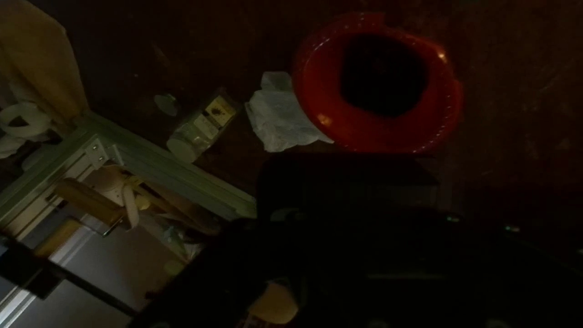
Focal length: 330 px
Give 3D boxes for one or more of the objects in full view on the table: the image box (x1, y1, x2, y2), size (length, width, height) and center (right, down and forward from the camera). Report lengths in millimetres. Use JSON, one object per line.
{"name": "red plastic bowl", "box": [292, 13, 462, 154], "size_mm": [139, 138, 56], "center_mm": [76, -76, 304]}

